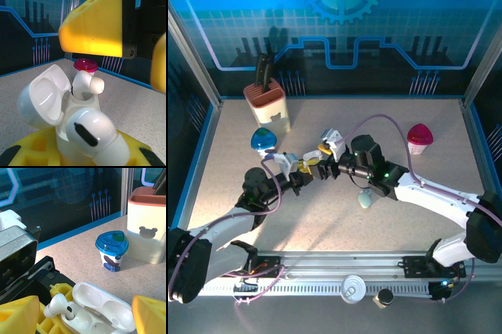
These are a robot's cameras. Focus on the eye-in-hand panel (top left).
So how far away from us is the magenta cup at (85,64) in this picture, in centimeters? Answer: 49.9 centimeters
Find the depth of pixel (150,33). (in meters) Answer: 0.116 meters
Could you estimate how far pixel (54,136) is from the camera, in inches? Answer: 2.9 inches
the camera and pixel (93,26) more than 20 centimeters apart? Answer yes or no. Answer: No
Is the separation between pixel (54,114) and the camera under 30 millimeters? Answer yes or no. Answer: No
